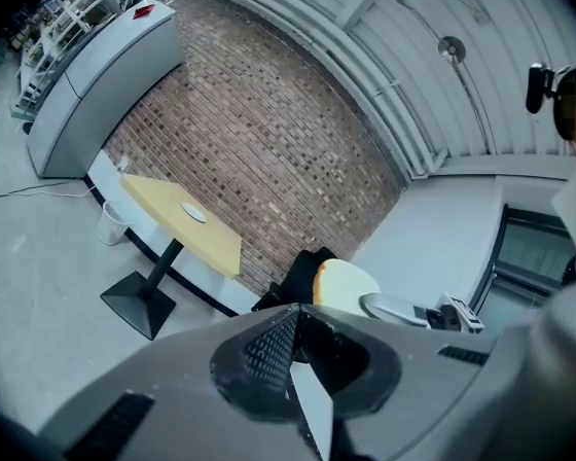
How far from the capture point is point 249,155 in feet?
4.077

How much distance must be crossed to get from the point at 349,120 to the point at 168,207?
1.766m

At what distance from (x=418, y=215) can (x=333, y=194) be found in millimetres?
970

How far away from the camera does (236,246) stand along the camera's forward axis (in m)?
0.914

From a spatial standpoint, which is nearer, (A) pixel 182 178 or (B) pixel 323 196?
(A) pixel 182 178

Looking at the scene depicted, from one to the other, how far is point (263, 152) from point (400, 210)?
65.34 inches

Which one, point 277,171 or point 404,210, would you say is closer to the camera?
point 277,171

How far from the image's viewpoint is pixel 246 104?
3.733 feet

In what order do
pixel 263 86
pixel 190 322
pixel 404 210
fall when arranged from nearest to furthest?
1. pixel 190 322
2. pixel 263 86
3. pixel 404 210

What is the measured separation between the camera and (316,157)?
4.505ft

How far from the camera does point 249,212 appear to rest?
1.337 metres

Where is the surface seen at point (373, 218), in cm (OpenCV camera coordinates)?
(100.4, -13.7, 166.1)

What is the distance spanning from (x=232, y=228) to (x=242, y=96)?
47.67 inches

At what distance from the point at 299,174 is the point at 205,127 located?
0.941 m

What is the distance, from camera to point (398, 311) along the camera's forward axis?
0.131 meters

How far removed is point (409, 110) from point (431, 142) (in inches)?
19.21

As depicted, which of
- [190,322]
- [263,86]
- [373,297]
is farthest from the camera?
[263,86]

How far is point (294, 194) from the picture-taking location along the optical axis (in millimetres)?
1397

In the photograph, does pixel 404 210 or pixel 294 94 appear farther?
pixel 404 210

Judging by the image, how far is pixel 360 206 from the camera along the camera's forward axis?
1583 mm

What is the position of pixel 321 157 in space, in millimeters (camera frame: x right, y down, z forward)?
(315, -699, 1383)

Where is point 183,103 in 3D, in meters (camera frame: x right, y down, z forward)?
(-0.950, -1.117, 1.008)

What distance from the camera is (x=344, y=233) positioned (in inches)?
62.77
